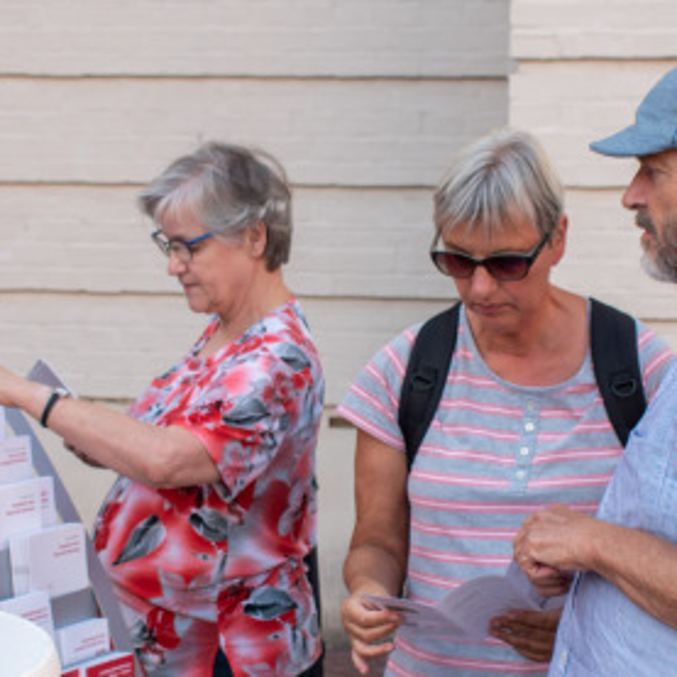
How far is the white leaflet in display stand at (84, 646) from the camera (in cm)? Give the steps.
Endpoints: (58, 649), (110, 635)
True size ≈ 9.4 cm
Size in pixels = √((110 - 58)² + (649 - 635)²) = 54 px
Focal length ≈ 1720 px
Distance = focal length · true size / size in pixels = 1720 · 9.4 / 54 = 299.4 cm
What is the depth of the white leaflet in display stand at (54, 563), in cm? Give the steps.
Endpoints: (9, 558), (88, 558)
True size ≈ 13.7 cm
Size in pixels = 88 - 9 = 79 px
Distance = focal length · true size / size in pixels = 1720 · 13.7 / 79 = 298.3 cm
